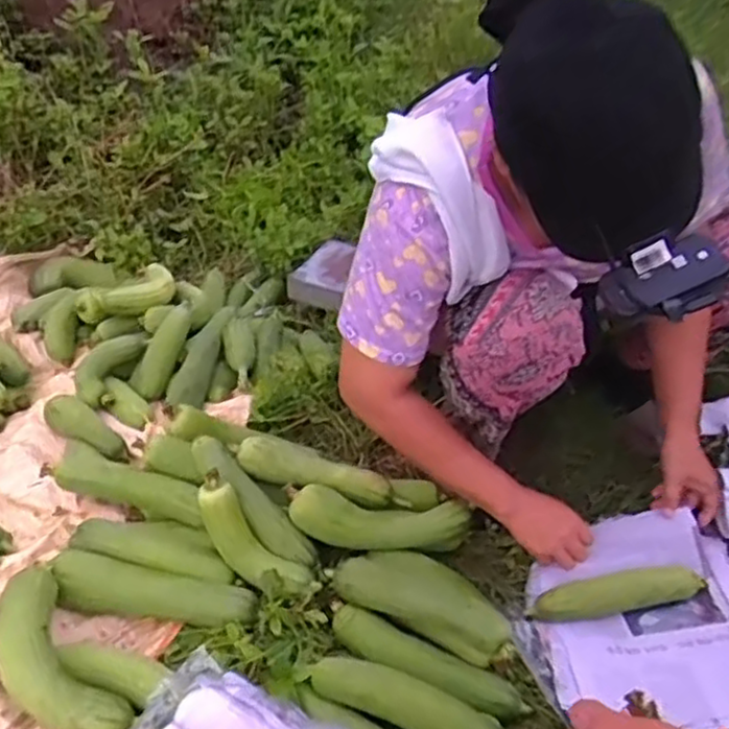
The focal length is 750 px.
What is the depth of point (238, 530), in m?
0.934
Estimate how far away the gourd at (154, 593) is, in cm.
93.4
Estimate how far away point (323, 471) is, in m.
1.027
